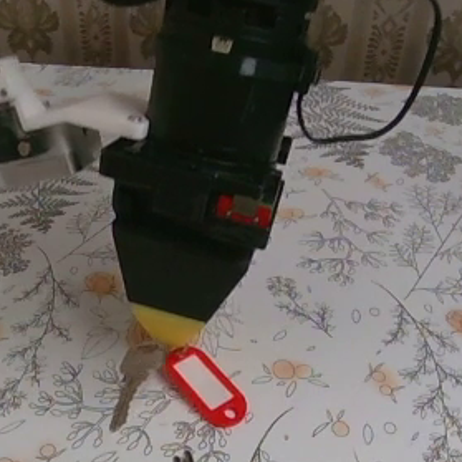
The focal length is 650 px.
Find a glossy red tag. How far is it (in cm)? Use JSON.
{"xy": [202, 385], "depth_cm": 31.0}
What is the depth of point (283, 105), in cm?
23.9
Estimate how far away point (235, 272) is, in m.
0.27
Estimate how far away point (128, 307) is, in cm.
35.9
